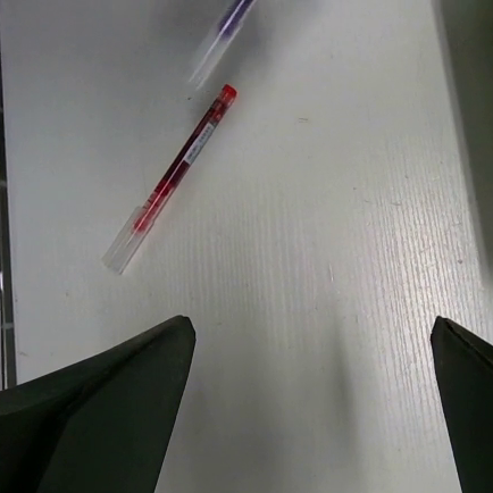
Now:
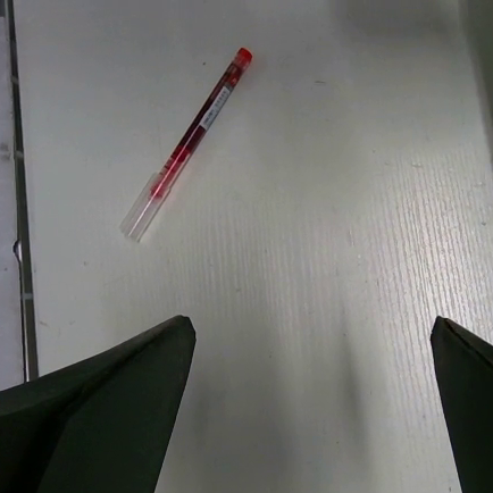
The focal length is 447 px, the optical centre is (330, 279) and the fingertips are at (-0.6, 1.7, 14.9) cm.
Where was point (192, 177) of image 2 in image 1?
[175, 211]
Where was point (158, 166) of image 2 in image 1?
[142, 200]
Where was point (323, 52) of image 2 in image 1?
[307, 90]
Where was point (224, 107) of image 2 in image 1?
[207, 142]
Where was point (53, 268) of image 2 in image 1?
[35, 299]
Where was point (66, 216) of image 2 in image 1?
[49, 247]
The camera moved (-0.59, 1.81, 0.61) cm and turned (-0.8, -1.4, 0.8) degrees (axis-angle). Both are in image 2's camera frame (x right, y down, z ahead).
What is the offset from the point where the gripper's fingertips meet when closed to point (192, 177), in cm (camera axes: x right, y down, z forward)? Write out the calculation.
Same point in image 1: (175, 211)
Lens distortion: small
Corrected for the turn = (175, 211) rotated by (0.8, 1.4, -0.8) degrees = (186, 207)
Shift in y = 207 - 177 = 30 px
Pixels from centre = 207 - 279 = -72 px
Depth = (focal length * move down - pixels from centre * move ahead) / shift = (447 * 1.81 - (-72) * 0.61) / 30 = (809.07 - (-43.92)) / 30 = 852.99 / 30 = 28.4 cm
Right of the camera = (x - centre x) * depth / focal length = (192 - 330) * 28.4 / 447 = -8.8 cm
Down from the camera = (y - centre y) * depth / focal length = (177 - 279) * 28.4 / 447 = -6.5 cm
Offset = (right, down, depth) - fingertips = (-8.8, -6.5, 28.4) - (-0.6, 1.7, 14.9) = (-8.2, -8.2, 13.5) cm
Would closing now pinch that exact spot? no
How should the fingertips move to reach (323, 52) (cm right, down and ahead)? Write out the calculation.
Same point in image 1: (307, 90)
Lens distortion: small
Corrected for the turn = (307, 90) rotated by (0.8, 1.4, -0.8) degrees = (315, 83)
Shift in y = 83 - 52 = 31 px
Pixels from centre = 83 - 279 = -196 px
Depth = (focal length * move down - pixels from centre * move ahead) / shift = (447 * 1.81 - (-196) * 0.61) / 31 = (809.07 - (-119.56)) / 31 = 928.63 / 31 = 30.0 cm
Right of the camera: about -0.5 cm
Down from the camera: about -15.4 cm
Offset = (right, down, depth) - fingertips = (-0.5, -15.4, 30.0) - (-0.6, 1.7, 14.9) = (0.1, -17.1, 15.1) cm
Would closing now pinch that exact spot? no
